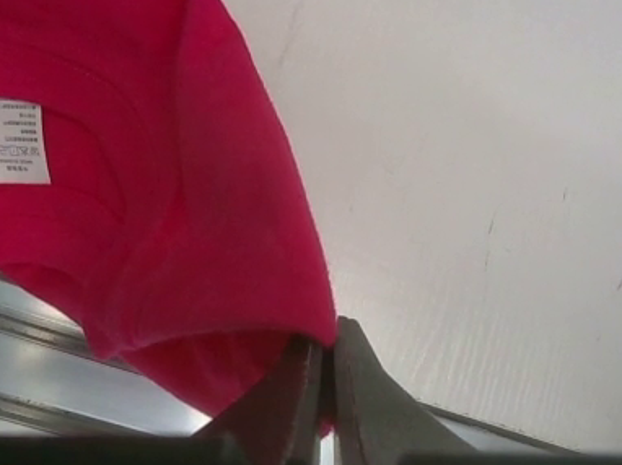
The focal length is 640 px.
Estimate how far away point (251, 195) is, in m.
0.18
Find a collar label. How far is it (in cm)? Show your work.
Position in the image: (15, 139)
Edge pixels: (7, 99), (17, 183)
Size in pixels = √((17 - 7)² + (183 - 99)²) = 85 px
Physical size ≈ 3.0 cm
Depth = focal length × physical size / size in pixels = 640 × 3.0 / 85 = 22.6 cm
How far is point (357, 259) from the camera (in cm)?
28.3
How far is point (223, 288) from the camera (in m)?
0.16
